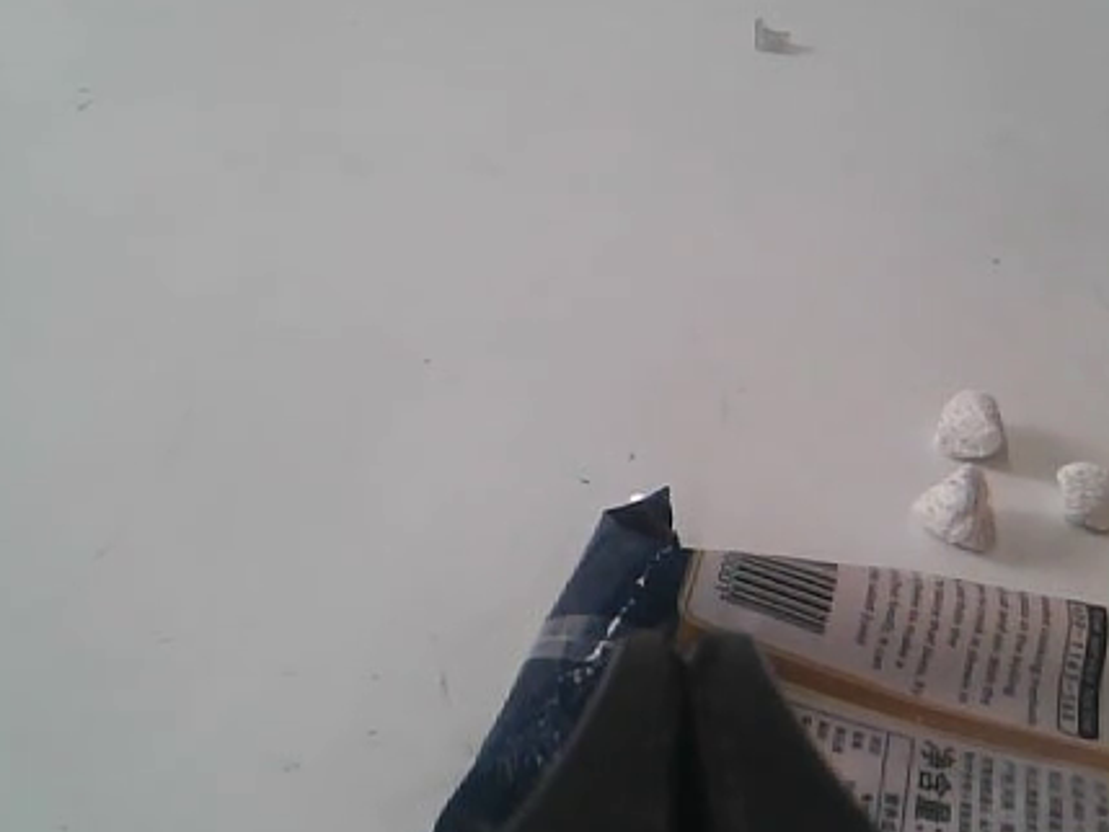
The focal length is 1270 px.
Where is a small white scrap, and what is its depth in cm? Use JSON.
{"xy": [1099, 494], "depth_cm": 31.7}
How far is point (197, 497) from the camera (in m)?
0.309
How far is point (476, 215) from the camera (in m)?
0.412
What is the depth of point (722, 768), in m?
0.089
